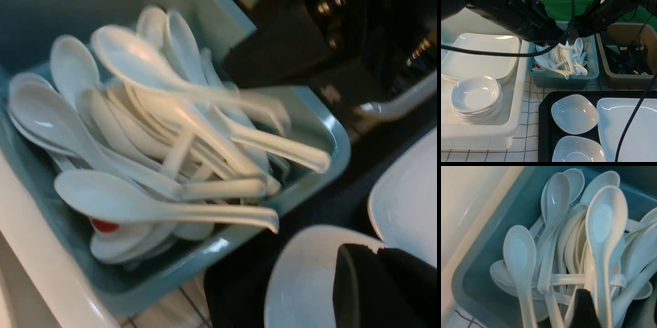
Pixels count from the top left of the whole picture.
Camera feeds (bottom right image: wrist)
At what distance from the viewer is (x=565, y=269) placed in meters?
0.253

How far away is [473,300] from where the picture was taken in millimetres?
218

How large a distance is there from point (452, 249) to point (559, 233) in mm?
153

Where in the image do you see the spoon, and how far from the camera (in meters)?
(603, 233), 0.212 meters

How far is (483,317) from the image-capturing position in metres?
0.213

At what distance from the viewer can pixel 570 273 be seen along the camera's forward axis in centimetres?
24.7

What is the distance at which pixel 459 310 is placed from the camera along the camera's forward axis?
30.3 cm

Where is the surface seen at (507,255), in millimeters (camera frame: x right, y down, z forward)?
(-49, 10, 240)

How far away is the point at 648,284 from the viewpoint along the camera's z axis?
0.822 ft

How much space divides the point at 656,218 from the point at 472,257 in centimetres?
24.6

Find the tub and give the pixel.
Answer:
(486, 267)

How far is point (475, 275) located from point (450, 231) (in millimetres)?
100

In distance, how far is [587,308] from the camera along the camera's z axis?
0.091m

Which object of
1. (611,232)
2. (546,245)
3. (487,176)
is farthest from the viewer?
(487,176)

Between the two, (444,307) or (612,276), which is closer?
(612,276)

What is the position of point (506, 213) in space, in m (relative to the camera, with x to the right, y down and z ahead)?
(-0.051, -0.041, 0.248)

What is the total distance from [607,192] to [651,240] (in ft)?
0.259

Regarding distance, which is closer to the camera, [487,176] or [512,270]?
[512,270]

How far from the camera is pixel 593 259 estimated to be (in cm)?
21.2
